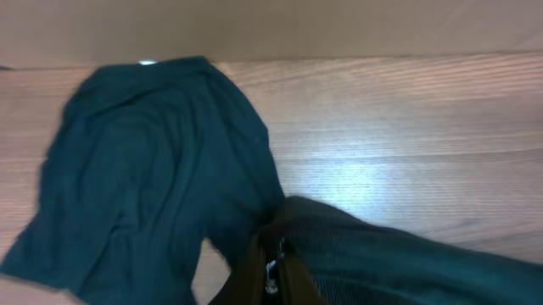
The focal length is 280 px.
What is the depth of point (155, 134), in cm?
41.7
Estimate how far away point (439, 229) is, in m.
0.38
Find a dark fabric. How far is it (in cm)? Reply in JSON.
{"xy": [159, 174], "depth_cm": 40.1}
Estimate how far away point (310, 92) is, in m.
0.43
